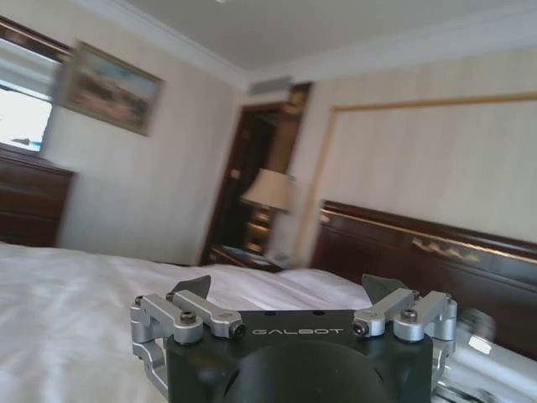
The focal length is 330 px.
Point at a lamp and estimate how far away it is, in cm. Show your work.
Location: (269, 192)
Edges: (246, 234), (282, 174)
Apparent span = √((282 − 246)² + (234 − 174)²) = 70 px
Real span ≈ 64.9 cm
Distance = focal length × real span / apparent span = 330 × 64.9 / 70 = 306.0 cm
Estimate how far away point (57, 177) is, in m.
2.635
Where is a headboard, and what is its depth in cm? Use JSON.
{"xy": [487, 270], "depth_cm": 177.5}
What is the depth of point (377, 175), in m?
2.438
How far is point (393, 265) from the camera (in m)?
2.185
